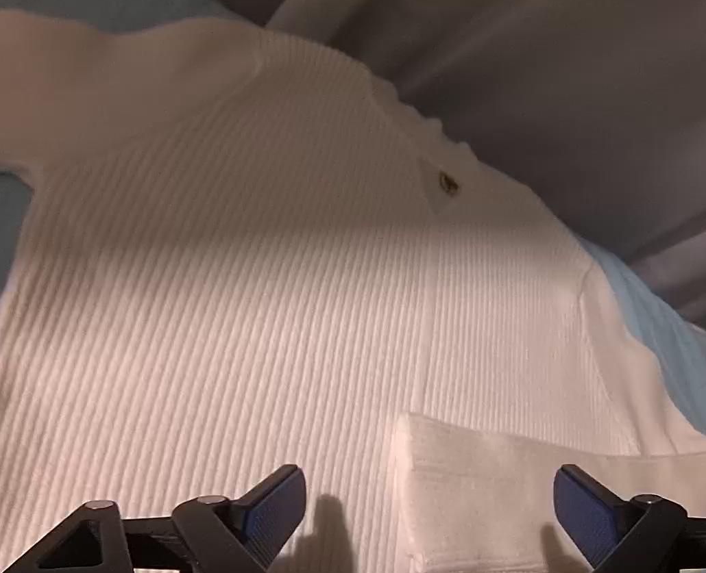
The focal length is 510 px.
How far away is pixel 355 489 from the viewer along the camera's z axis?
0.188 metres

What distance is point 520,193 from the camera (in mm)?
393

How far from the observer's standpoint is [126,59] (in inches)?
9.41

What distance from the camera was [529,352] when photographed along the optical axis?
11.51 inches

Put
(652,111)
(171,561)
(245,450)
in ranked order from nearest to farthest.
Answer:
(171,561), (245,450), (652,111)

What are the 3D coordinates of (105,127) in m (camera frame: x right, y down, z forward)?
(-0.117, -0.076, 0.213)

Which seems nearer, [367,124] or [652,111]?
[367,124]

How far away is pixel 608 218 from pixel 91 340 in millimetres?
538

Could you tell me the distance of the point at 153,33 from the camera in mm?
258

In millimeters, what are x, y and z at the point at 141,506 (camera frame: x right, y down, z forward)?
(-71, 68, 145)

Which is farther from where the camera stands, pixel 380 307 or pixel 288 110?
pixel 288 110

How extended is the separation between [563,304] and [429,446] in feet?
0.584

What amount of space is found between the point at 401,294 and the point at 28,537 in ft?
0.662

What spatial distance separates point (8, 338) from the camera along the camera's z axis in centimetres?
14.6

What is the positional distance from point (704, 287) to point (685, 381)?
0.205 metres

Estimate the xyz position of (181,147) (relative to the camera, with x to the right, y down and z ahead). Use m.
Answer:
(-0.083, -0.068, 0.231)

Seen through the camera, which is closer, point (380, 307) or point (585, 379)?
point (380, 307)

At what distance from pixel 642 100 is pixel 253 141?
36.8 cm

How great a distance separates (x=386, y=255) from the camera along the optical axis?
0.271m

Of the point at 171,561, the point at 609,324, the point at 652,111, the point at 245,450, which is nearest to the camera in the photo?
the point at 171,561

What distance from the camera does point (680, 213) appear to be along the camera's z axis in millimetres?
493

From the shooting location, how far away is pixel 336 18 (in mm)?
393

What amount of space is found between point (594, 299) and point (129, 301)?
0.333 m
